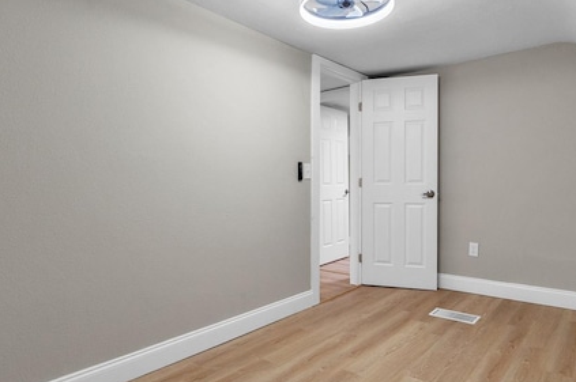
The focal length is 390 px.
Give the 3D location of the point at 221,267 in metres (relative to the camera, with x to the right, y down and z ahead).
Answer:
(-0.45, 0.53, 2.73)

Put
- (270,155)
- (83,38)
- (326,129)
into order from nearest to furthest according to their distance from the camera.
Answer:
(83,38) < (270,155) < (326,129)

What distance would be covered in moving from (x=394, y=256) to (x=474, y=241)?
31.2 inches

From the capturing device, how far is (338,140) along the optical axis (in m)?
5.67

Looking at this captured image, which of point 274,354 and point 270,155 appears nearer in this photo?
point 274,354

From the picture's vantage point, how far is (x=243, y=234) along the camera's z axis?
2866 millimetres

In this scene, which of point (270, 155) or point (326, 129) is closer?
point (270, 155)

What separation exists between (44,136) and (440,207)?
11.1 feet

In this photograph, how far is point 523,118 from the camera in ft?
11.1

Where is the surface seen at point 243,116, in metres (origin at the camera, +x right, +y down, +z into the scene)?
(-0.32, -0.55, 2.86)

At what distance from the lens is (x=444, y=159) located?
3.85 metres

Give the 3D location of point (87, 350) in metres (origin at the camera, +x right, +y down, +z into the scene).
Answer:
(-1.03, 0.82, 2.08)

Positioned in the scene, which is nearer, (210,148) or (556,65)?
(210,148)

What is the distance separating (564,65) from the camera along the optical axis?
316 cm

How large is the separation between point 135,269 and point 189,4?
167 cm

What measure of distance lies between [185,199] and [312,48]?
172cm

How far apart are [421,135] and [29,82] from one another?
3198 millimetres

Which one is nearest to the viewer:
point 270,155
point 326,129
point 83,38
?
point 83,38

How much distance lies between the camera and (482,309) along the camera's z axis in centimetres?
320

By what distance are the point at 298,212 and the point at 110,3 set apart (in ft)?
6.47

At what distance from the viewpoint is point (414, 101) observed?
3.85m

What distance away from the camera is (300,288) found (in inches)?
131

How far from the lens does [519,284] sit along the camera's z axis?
3403 millimetres
